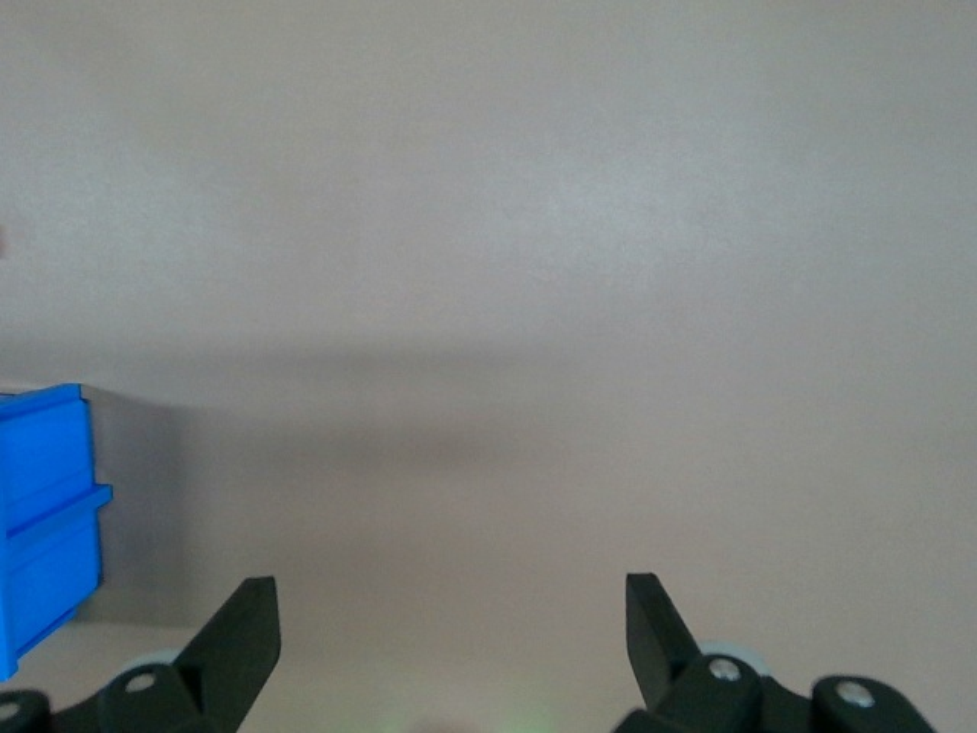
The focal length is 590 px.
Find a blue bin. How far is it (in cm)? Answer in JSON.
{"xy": [52, 497], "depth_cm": 59.0}
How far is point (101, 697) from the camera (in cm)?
10.0
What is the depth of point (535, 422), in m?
0.628
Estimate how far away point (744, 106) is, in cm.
56.7
